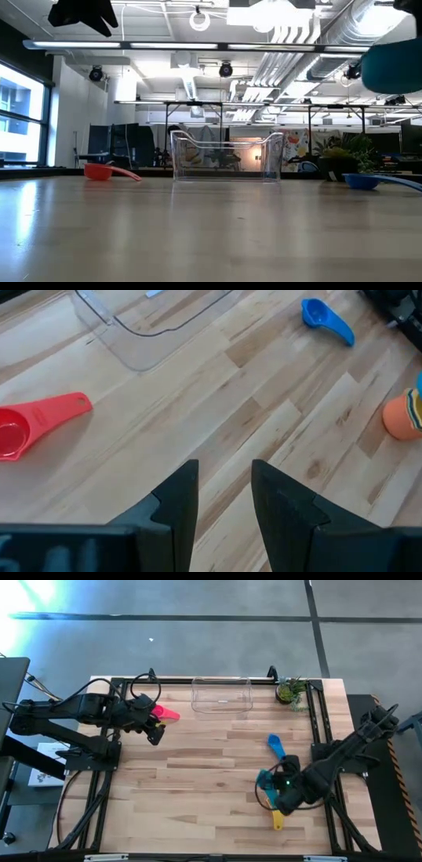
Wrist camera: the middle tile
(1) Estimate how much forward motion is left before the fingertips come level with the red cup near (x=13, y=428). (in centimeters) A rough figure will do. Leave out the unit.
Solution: 19
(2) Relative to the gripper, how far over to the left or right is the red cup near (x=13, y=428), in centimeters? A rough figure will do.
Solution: left by 23
